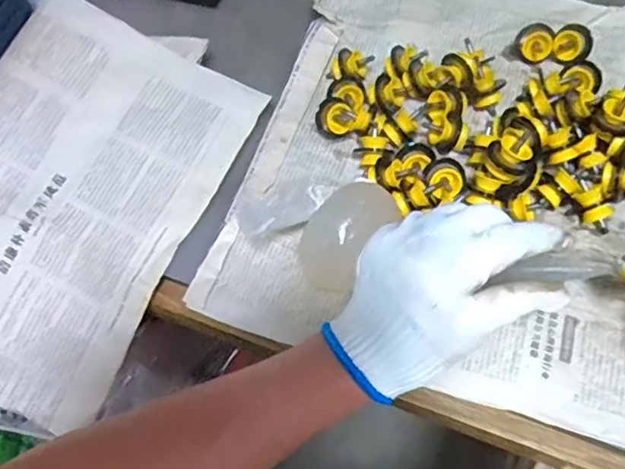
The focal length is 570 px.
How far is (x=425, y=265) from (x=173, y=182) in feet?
0.791

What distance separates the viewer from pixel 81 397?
462 millimetres

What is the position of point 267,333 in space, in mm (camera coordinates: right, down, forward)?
(-33, 73, 429)

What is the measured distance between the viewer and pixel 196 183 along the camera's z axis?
47.7 cm

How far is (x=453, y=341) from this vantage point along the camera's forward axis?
346 millimetres

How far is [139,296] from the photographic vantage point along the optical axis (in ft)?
1.492

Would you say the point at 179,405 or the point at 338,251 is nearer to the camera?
the point at 179,405

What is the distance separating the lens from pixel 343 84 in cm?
49.4

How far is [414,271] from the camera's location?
13.26 inches

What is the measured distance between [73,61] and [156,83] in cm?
7.2

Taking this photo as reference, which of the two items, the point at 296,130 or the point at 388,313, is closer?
the point at 388,313

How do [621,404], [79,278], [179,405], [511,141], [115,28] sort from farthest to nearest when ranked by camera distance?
[115,28] > [79,278] > [511,141] > [621,404] > [179,405]

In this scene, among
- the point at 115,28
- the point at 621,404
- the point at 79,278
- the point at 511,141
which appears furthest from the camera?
the point at 115,28

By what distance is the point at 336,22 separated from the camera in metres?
0.533

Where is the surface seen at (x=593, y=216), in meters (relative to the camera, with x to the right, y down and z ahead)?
(0.206, -0.013, 0.419)

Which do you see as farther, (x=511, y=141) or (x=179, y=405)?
(x=511, y=141)

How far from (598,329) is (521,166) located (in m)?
0.126

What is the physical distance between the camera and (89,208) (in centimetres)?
47.9

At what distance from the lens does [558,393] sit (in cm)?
38.1

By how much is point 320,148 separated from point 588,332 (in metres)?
0.251

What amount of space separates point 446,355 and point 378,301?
52mm

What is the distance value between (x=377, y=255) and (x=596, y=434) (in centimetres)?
18.2

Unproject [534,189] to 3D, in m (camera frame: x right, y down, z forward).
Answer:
(0.171, -0.035, 0.439)
